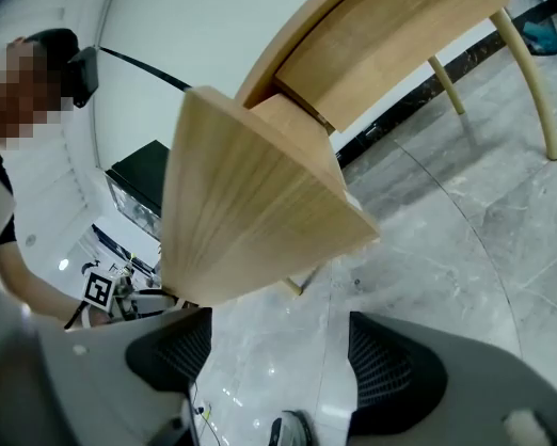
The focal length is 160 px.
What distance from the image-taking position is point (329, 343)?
1.093 ft

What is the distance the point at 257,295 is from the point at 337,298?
0.520m

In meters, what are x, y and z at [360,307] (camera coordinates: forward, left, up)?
(0.334, -0.198, -0.203)

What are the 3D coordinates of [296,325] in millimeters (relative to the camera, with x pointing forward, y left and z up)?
(460, -57, -331)

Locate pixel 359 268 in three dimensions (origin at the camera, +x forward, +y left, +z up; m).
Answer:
(0.414, -0.227, -0.126)

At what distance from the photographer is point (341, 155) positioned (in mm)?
845

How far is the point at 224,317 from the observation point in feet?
3.274

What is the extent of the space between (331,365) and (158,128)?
1900mm

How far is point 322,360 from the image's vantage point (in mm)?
311

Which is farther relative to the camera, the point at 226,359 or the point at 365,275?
the point at 226,359

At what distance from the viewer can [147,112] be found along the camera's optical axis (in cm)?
104.6

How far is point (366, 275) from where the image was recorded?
37.9cm

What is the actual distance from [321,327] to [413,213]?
0.397m

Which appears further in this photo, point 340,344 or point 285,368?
point 285,368

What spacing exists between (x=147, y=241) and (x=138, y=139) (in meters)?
1.776

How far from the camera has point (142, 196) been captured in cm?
65.8

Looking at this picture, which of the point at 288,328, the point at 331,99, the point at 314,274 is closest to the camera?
the point at 331,99

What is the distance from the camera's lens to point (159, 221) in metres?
0.722

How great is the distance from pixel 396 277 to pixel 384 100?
0.791 metres

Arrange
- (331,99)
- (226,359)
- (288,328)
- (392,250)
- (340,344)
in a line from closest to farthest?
(331,99) → (340,344) → (392,250) → (288,328) → (226,359)

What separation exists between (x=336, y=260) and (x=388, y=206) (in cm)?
24.5

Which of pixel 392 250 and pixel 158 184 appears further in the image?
pixel 158 184

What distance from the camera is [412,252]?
0.308 m
